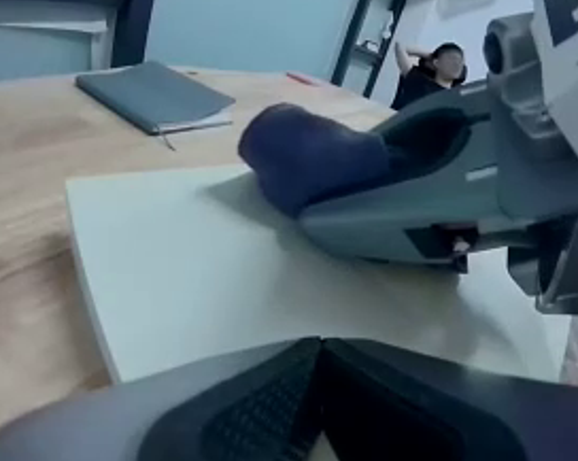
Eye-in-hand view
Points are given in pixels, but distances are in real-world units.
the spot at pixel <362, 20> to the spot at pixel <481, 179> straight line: 243.7 cm
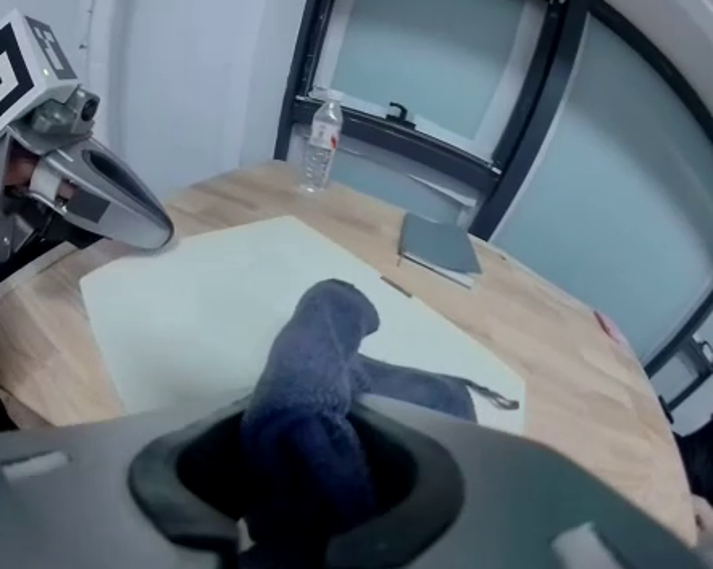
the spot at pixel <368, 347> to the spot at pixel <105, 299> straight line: 19.2 cm
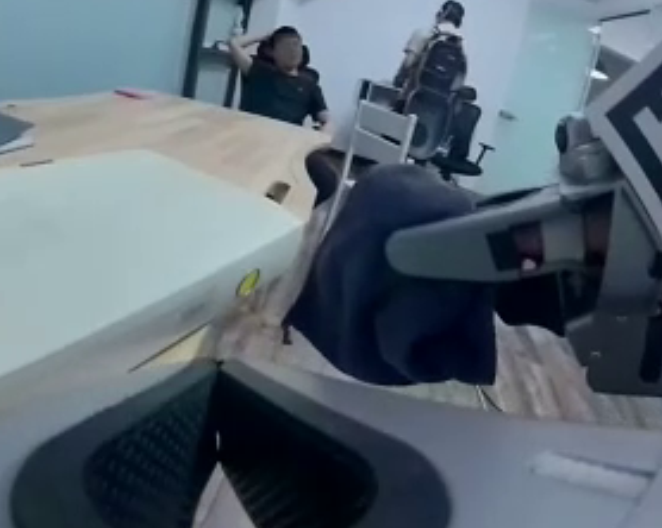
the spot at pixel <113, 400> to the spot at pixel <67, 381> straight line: 11.8 cm
